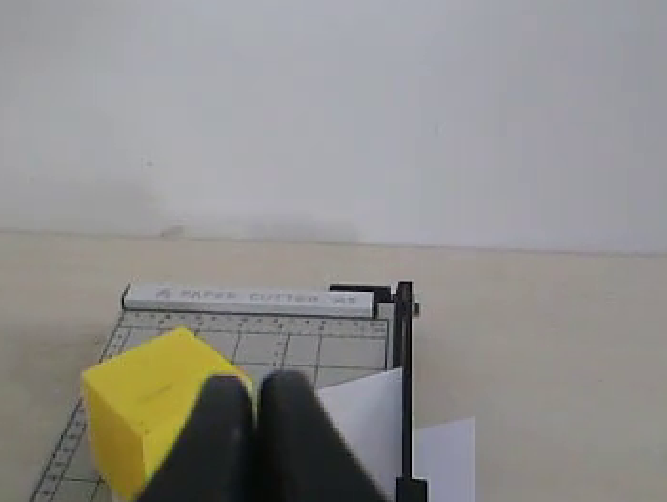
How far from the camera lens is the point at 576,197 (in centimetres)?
70.4

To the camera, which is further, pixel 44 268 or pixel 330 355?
pixel 44 268

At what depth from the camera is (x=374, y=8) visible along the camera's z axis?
642 millimetres

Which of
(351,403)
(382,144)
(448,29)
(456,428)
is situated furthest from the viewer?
(382,144)

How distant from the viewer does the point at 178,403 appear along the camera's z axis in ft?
1.410

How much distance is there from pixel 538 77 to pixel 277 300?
0.785 ft

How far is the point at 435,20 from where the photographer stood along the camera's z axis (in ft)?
2.105

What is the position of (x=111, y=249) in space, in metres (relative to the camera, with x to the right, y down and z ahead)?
(-0.180, -0.001, 0.753)

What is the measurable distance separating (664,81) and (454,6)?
0.488 feet

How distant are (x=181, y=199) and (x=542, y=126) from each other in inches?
11.11

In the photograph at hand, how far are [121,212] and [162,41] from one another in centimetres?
15.8

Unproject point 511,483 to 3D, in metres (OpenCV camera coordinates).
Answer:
(0.094, 0.123, 0.522)

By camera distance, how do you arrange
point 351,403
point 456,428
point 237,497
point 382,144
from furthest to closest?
point 382,144 > point 456,428 > point 351,403 > point 237,497

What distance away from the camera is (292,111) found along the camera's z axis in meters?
0.692

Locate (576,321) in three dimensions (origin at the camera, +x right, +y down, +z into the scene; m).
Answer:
(0.162, 0.046, 0.651)

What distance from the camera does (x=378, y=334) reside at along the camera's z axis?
578mm

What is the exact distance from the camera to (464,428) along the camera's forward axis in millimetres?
560

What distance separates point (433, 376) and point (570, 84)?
224 millimetres

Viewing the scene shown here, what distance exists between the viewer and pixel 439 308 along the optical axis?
668 millimetres

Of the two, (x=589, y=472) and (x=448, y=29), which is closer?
(x=589, y=472)

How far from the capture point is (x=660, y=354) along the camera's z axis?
618 mm

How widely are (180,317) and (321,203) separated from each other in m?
0.181

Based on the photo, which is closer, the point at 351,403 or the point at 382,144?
the point at 351,403
